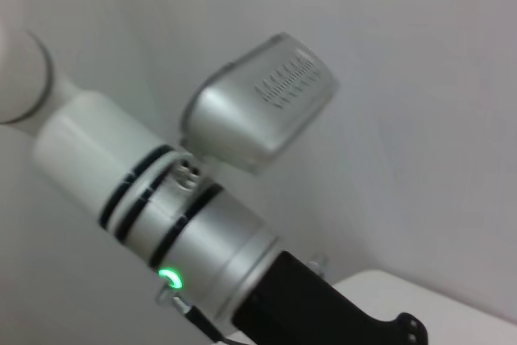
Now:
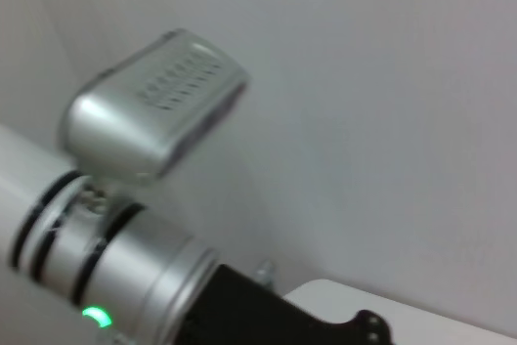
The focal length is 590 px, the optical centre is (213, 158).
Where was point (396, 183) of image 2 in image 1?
[471, 180]
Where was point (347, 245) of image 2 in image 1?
[408, 239]
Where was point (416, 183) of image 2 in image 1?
[495, 182]
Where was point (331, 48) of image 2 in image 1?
[416, 33]
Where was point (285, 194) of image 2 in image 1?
[346, 181]
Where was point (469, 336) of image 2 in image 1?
out of view
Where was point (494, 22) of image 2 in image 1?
out of view
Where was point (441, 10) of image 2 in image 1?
out of view
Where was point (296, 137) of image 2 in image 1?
[365, 123]
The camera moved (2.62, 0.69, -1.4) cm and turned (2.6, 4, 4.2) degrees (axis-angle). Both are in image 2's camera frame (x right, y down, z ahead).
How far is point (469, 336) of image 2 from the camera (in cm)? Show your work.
Same point in image 1: out of view, so can't triangulate
Depth ~ 62.2 cm
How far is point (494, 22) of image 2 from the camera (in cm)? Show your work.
Same point in image 1: out of view, so can't triangulate
Depth ~ 47.4 cm
